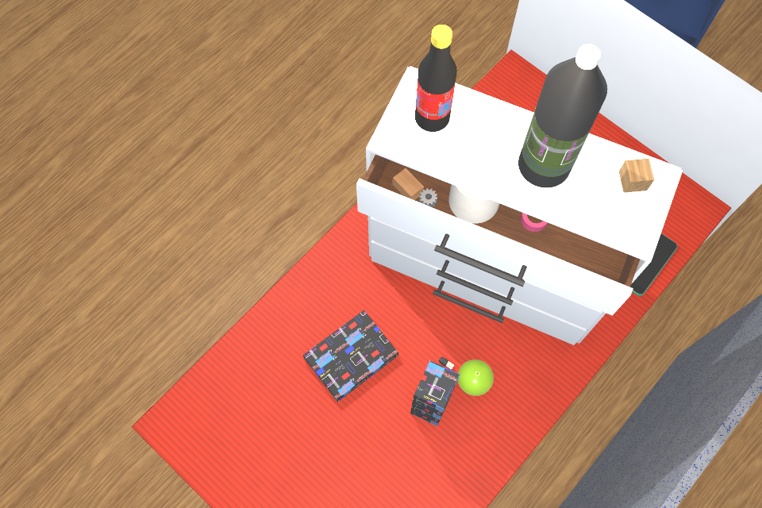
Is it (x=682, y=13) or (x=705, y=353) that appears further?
(x=682, y=13)

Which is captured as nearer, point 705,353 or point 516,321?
point 516,321

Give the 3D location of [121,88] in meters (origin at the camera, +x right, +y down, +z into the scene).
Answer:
(-0.963, -0.615, 3.013)

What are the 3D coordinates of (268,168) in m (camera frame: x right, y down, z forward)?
(-0.401, -0.304, 2.892)

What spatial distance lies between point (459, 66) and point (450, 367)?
5.372 feet

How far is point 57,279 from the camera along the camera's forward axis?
8.982ft

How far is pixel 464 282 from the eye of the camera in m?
1.601

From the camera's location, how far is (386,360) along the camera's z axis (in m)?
1.711

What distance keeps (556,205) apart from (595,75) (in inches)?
11.27

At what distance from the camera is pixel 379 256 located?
1.771m

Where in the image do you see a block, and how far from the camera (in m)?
[636, 175], 1.304 m

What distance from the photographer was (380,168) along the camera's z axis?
56.89 inches

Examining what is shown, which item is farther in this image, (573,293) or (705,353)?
(705,353)

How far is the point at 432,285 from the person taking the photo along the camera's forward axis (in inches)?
70.34

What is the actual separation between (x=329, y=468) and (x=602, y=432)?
3.975 feet

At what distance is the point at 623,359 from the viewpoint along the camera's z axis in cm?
264.0

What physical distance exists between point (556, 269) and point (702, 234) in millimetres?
701

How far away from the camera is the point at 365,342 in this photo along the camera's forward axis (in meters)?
1.726
